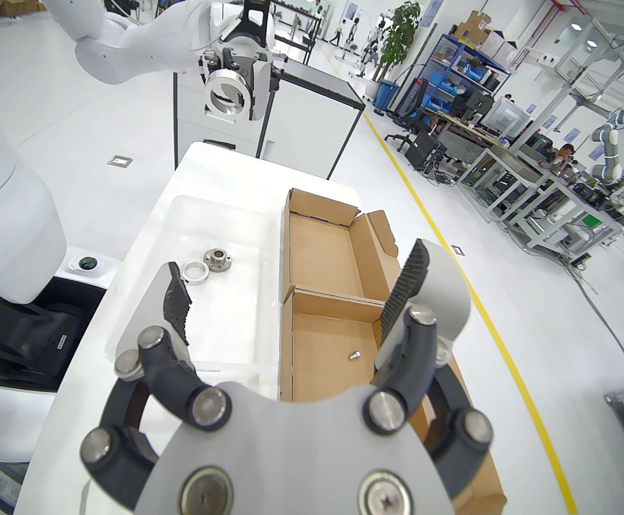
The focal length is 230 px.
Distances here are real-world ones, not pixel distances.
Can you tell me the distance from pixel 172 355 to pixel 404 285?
0.09 metres

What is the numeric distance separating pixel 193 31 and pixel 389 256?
768mm

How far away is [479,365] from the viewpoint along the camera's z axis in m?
1.48

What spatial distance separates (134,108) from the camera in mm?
2204

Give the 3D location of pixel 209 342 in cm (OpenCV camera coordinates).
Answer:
(-14.7, 15.1, 37.6)

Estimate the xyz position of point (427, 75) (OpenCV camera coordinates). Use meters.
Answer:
(2.318, -3.149, 4.072)

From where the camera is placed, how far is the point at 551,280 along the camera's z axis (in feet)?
8.78

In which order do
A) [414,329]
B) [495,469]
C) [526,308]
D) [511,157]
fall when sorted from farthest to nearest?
[511,157], [526,308], [495,469], [414,329]

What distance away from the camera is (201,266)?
451 millimetres

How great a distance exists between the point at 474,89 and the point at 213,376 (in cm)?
514.7

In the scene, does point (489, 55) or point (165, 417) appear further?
point (489, 55)

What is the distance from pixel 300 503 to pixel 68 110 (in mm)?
2952

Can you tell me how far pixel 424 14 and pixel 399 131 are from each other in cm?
224.8

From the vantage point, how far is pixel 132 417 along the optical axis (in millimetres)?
66

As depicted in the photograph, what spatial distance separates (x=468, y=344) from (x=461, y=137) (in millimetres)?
3308

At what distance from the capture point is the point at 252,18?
29.4cm

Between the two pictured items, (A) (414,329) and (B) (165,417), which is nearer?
(A) (414,329)

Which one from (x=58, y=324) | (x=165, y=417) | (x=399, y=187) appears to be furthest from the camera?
(x=399, y=187)

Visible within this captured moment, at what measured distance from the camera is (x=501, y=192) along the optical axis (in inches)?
142.72

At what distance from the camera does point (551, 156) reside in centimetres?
358.7

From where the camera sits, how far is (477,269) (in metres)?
2.25

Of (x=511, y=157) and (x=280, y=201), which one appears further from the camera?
(x=511, y=157)

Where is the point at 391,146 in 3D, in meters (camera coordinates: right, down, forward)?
(1.530, -1.727, 3.889)
